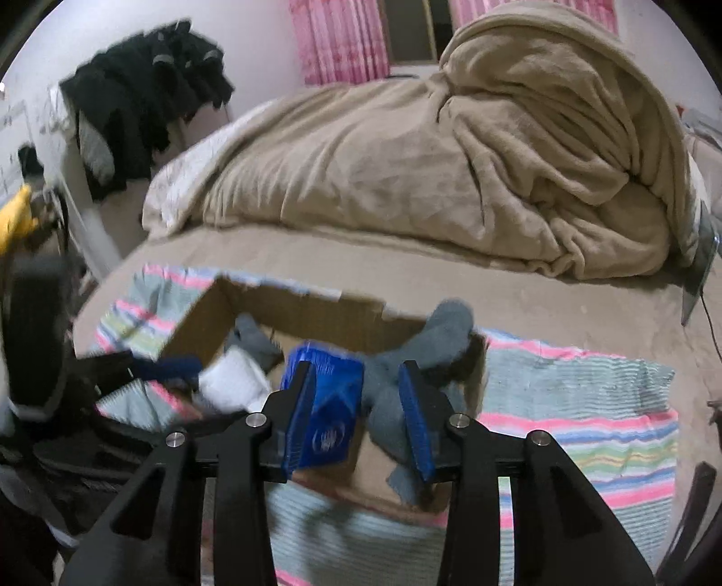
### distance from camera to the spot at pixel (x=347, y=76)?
204.2 centimetres.

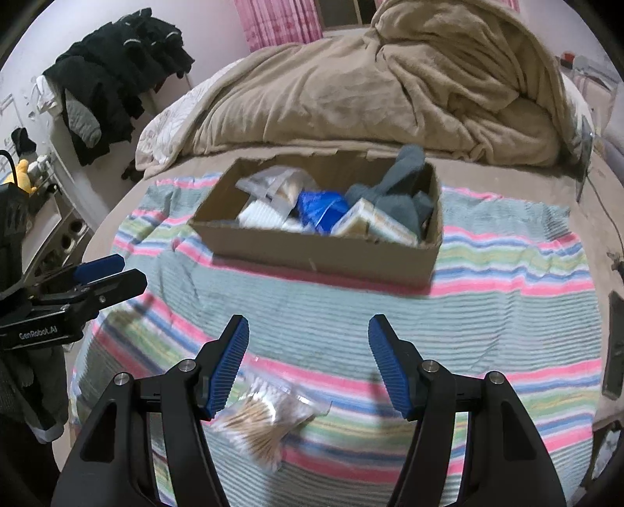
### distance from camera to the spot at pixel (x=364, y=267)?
20.8 centimetres.

